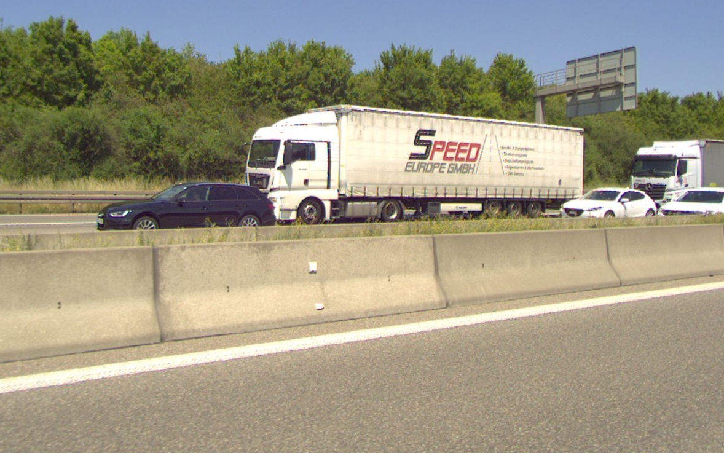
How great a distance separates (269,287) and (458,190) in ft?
65.0

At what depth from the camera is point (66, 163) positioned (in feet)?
104

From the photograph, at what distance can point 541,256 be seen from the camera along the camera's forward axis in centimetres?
889

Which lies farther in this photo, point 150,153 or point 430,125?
point 150,153

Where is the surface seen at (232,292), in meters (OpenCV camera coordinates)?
(-1.28, 0.62, 5.88)

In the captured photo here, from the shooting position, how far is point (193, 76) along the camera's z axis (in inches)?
1734

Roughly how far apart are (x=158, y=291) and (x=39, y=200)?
78.5ft

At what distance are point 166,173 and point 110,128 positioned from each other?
4.16 metres

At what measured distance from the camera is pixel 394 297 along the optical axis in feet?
23.0

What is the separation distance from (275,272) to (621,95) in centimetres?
3604

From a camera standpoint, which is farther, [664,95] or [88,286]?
[664,95]

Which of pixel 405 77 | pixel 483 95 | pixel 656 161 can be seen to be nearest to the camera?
pixel 656 161

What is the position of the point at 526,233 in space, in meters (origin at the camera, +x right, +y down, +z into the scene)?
(2.23, 0.08, 8.73)

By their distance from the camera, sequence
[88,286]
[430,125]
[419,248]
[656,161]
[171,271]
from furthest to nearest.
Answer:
[656,161]
[430,125]
[419,248]
[171,271]
[88,286]

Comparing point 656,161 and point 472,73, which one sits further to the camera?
point 472,73

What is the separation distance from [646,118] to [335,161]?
208 feet

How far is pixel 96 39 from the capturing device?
4423 centimetres

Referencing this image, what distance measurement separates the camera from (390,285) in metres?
7.11

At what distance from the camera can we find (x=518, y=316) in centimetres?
685

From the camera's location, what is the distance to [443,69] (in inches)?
2351

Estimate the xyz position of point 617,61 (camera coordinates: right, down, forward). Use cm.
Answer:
(1498, -944, 3742)

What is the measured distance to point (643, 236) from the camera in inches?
411

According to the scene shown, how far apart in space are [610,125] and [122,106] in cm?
4814
